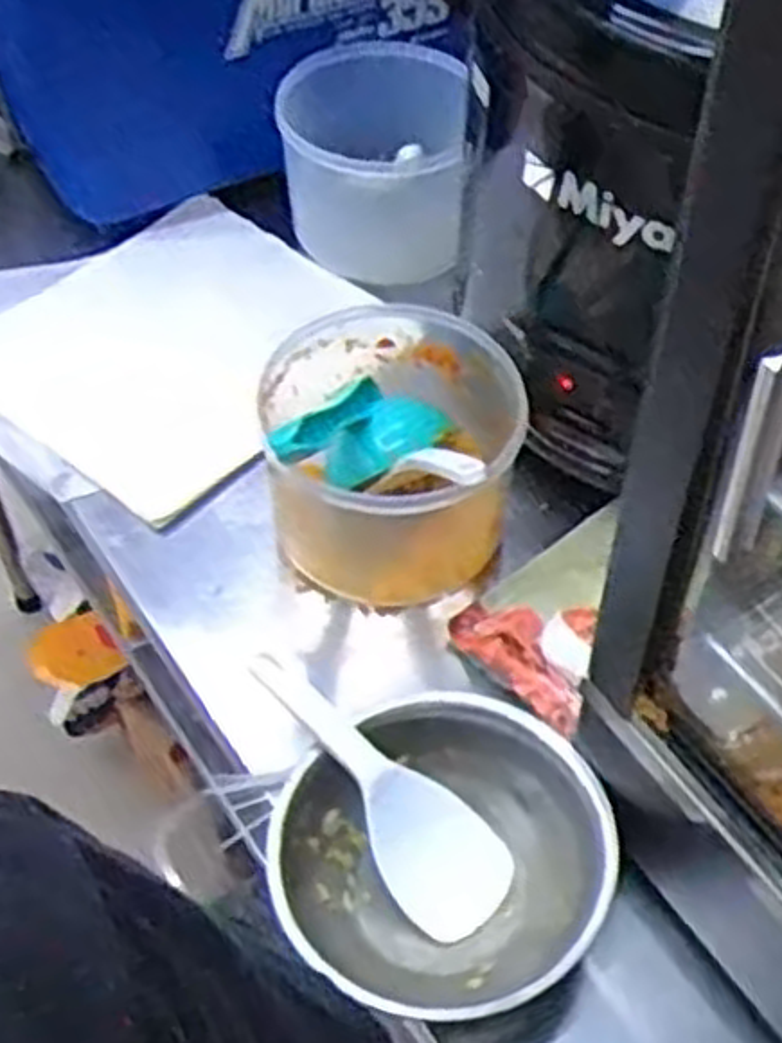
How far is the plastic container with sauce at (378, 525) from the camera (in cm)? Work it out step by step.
Edges: (392, 303), (392, 610)
Real size ≈ 20.3 cm
Apparent size = 610 - 303 = 307 px
Focal length ≈ 1210 px
Depth = focal length * real size / apparent size = 1210 * 20.3 / 307 = 80.0 cm
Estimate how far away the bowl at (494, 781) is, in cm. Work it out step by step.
Edges: (264, 857), (620, 857)
Real size ≈ 19.6 cm
Apparent size = 620 - 264 = 356 px
Depth = focal length * real size / apparent size = 1210 * 19.6 / 356 = 66.6 cm
